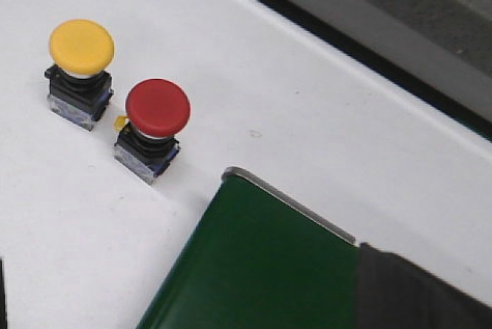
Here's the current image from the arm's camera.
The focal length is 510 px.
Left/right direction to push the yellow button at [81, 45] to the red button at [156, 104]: right.
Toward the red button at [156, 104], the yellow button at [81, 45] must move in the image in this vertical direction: down.
